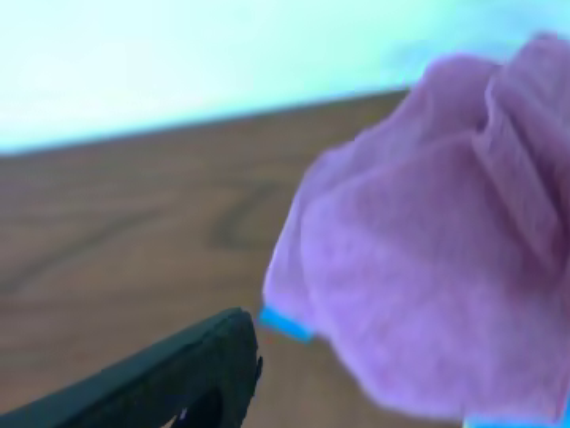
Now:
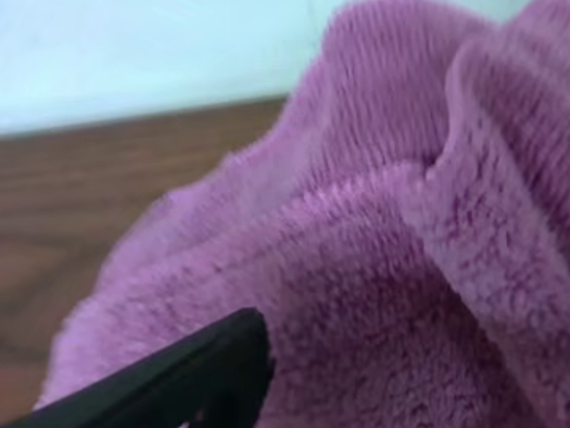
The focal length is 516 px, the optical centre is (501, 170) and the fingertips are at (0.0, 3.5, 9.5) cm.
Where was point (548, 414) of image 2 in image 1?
[526, 234]
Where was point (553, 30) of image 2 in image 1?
[534, 66]
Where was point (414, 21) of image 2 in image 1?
[468, 69]
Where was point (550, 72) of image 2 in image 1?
[530, 90]
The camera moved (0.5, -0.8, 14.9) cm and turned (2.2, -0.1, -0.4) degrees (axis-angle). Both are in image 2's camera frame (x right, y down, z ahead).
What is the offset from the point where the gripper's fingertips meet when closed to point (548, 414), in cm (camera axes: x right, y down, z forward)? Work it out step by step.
Match in image 1: (526, 234)
Lens distortion: small
Corrected for the turn = (526, 234) rotated by (-2.2, 0.1, 0.4) degrees = (527, 254)
Disparity in y = 254 - 414 = -160 px
Pixels from centre = 254 - 170 = 84 px
Depth = (focal length * move down - pixels from centre * move ahead) / disparity = (516 * (-0.8) - 84 * 14.9) / (-160) = (-412.8 - 1251.6) / (-160) = -1664.4 / (-160) = 10.4 cm
Right of the camera = (x - centre x) * depth / focal length = (548 - 501) * 10.4 / 516 = 0.9 cm
Down from the camera = (y - centre y) * depth / focal length = (414 - 170) * 10.4 / 516 = 4.9 cm
Offset = (right, down, depth) - fingertips = (0.9, 4.9, 10.4) - (0.0, 3.5, 9.5) = (0.9, 1.4, 0.9) cm
Would closing now pinch that exact spot? maybe
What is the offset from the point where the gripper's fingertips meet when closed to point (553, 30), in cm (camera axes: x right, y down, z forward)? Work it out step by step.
Match in image 1: (534, 66)
Lens distortion: small
Corrected for the turn = (534, 66) rotated by (-2.2, 0.1, 0.4) degrees = (535, 87)
Disparity in y = 87 - 30 = 57 px
Pixels from centre = 87 - 170 = -83 px
Depth = (focal length * move down - pixels from centre * move ahead) / disparity = (516 * (-0.8) - (-83) * 14.9) / 57 = (-412.8 - (-1236.7)) / 57 = 823.9 / 57 = 14.5 cm
Right of the camera = (x - centre x) * depth / focal length = (553 - 501) * 14.5 / 516 = 1.5 cm
Down from the camera = (y - centre y) * depth / focal length = (30 - 170) * 14.5 / 516 = -3.9 cm
Offset = (right, down, depth) - fingertips = (1.5, -3.9, 14.5) - (0.0, 3.5, 9.5) = (1.5, -7.4, 5.0) cm
Would closing now pinch that exact spot? no
